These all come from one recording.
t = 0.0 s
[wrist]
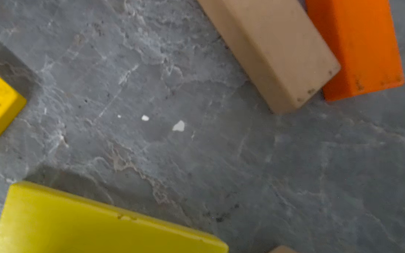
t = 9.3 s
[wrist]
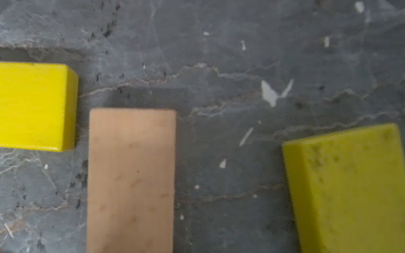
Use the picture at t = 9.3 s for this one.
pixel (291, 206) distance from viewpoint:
10.4 cm.
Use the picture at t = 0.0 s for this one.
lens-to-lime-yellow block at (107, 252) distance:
8.3 cm.
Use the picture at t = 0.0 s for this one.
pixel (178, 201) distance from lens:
11.2 cm.
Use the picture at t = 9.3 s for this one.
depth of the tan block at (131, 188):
7.7 cm.
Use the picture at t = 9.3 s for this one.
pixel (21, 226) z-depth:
8.4 cm.
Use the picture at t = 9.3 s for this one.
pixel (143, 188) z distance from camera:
7.8 cm.
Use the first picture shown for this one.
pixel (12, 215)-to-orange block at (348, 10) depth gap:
6.6 cm.
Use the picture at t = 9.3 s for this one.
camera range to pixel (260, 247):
10.1 cm.
